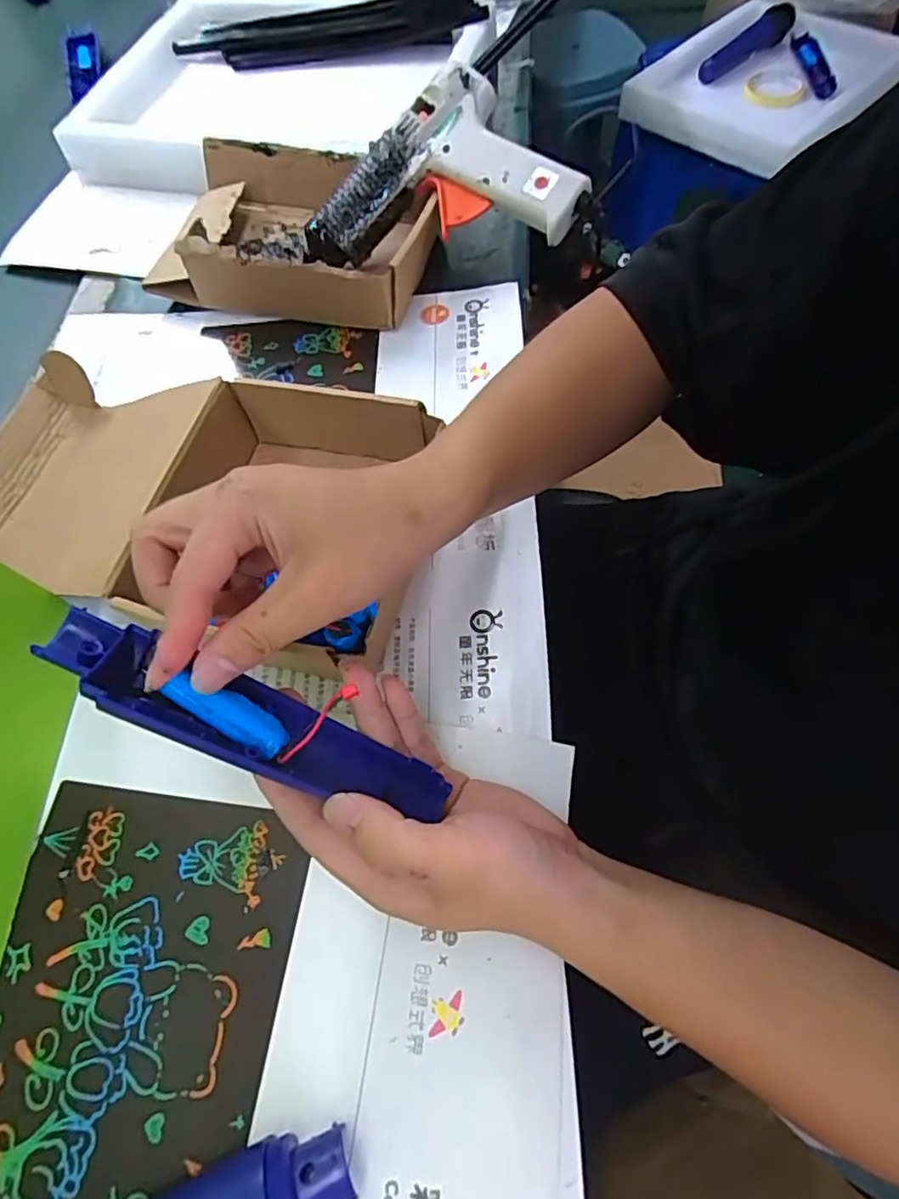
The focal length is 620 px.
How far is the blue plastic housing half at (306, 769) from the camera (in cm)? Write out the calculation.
Edges: (33, 646), (446, 814)
True span ≈ 17.9 cm
Span in the image = √((446 - 33)² + (814 - 646)²) = 446 px
Distance from the camera = focal length × true span / span in the image = 620 × 17.9 / 446 = 24.9 cm
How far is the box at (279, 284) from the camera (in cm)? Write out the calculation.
Edges: (186, 219), (431, 253)
True span ≈ 20.0 cm
Span in the image = √((431 - 186)² + (253 - 219)²) = 247 px
Distance from the camera = focal length × true span / span in the image = 620 × 20.0 / 247 = 50.2 cm
